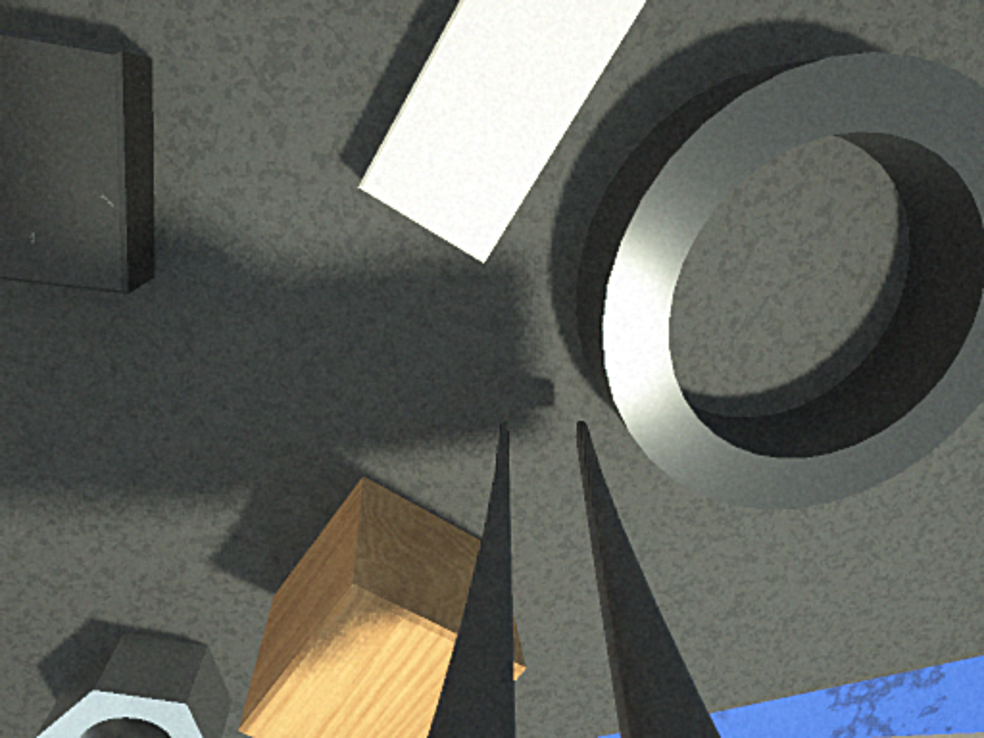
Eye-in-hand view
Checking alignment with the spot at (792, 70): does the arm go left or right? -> right
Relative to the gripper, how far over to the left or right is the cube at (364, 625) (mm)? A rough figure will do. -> 39 millimeters left
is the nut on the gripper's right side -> no
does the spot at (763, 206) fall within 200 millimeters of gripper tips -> yes
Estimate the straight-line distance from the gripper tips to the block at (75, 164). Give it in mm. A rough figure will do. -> 112 millimeters
